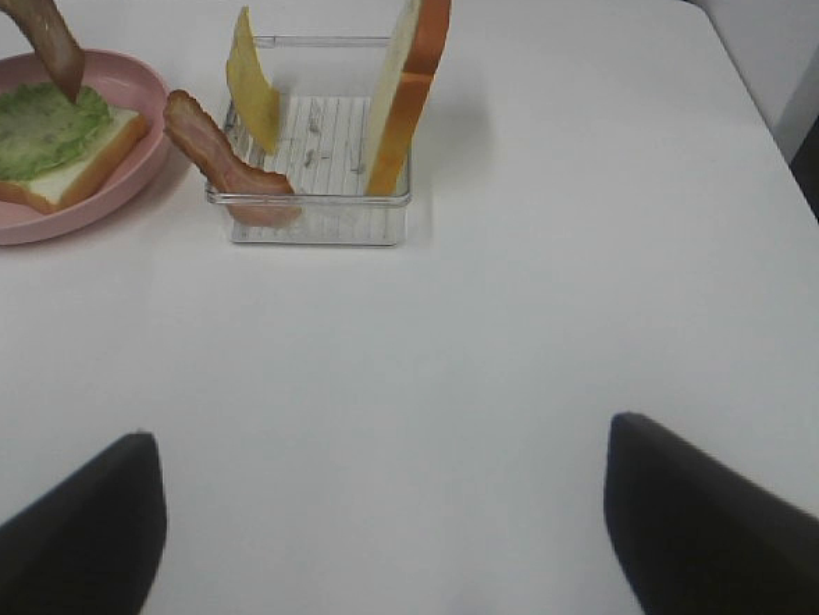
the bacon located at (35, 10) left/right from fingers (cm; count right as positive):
-20.4
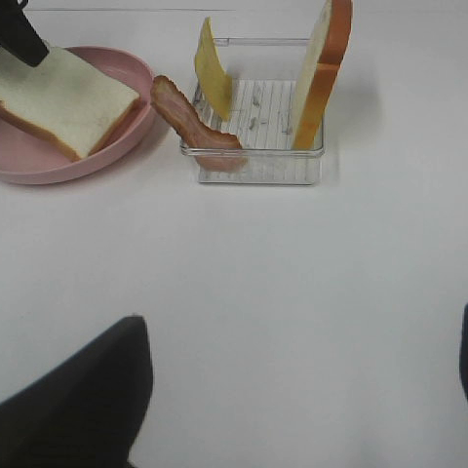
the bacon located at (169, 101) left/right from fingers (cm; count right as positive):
-10.7
